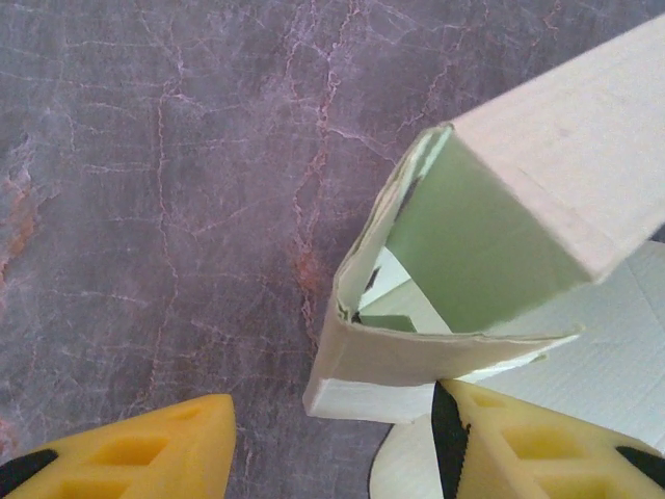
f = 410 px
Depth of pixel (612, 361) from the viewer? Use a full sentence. The scene depth at pixel (612, 361) is 200 millimeters.
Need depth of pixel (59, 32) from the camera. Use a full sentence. The range from the camera to pixel (59, 32) is 150 millimeters.
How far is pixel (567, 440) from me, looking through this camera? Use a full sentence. From the viewpoint of this photo, pixel (567, 440) is 66 millimeters away.
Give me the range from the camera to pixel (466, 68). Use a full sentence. Pixel (466, 68) is at a depth of 201 millimeters.
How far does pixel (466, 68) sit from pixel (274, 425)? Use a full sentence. The distance of pixel (274, 425) from pixel (466, 68) is about 186 millimeters.
